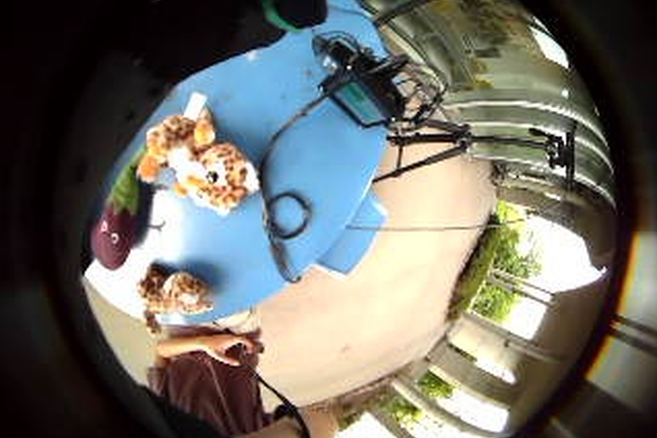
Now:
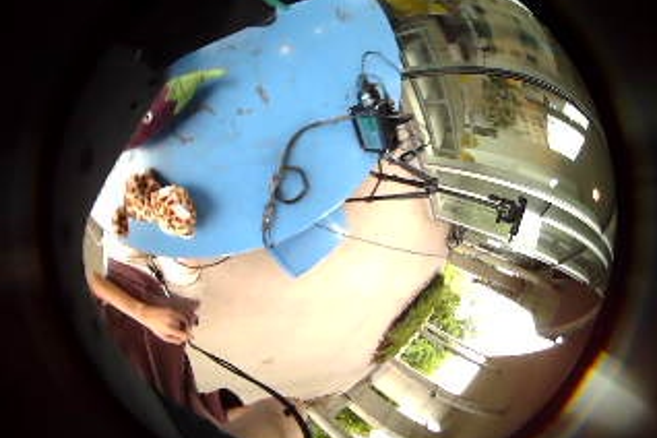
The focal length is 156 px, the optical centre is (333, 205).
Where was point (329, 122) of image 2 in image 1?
[299, 117]
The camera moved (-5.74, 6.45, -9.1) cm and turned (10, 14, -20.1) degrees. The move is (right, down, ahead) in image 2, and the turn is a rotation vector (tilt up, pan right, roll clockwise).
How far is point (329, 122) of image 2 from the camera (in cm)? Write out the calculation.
Match in image 1: (299, 117)
Lens distortion: too large to triangulate
Depth by eye ≈ 33.7 cm
